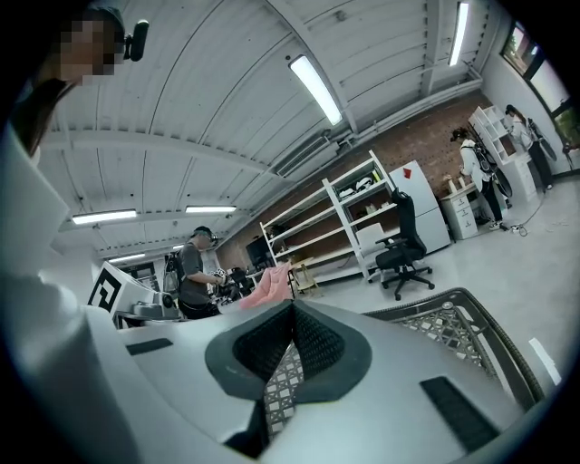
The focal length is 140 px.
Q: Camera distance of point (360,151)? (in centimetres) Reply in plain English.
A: The camera sees point (360,151) at a depth of 257.0 cm.
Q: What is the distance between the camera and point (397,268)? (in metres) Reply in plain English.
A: From where the picture was taken, point (397,268) is about 1.377 m away.
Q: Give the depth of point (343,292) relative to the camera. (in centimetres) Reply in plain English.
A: The range from the camera to point (343,292) is 214.4 cm.
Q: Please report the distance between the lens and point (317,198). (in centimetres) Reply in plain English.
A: Point (317,198) is at a depth of 295.3 cm.
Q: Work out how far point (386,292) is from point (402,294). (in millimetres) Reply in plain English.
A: Measured in 3D, the distance from point (386,292) to point (402,294) is 252 mm.
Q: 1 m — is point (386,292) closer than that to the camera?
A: no
